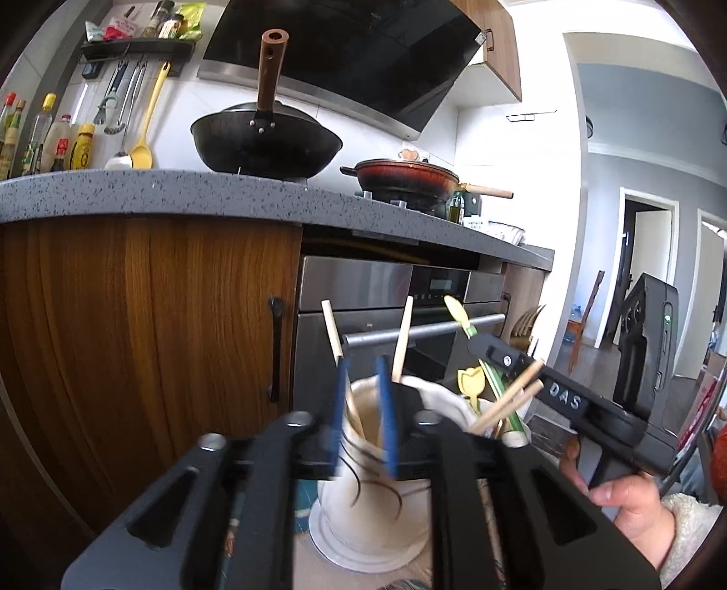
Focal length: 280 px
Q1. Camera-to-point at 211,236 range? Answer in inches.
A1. Looking through the camera, the point at 211,236 is about 10.7 inches away.

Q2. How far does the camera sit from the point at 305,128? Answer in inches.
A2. The point at 305,128 lies at roughly 17.9 inches from the camera.

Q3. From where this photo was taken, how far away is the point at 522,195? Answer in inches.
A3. The point at 522,195 lies at roughly 40.0 inches from the camera.

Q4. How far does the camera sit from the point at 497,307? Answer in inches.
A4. From the lens, the point at 497,307 is about 28.7 inches away.

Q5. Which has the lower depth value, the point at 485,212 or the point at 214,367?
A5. Depth-wise, of the point at 485,212 and the point at 214,367, the nearer is the point at 214,367.

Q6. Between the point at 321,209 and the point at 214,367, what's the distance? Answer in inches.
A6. As the crow flies, the point at 321,209 to the point at 214,367 is 9.3 inches.

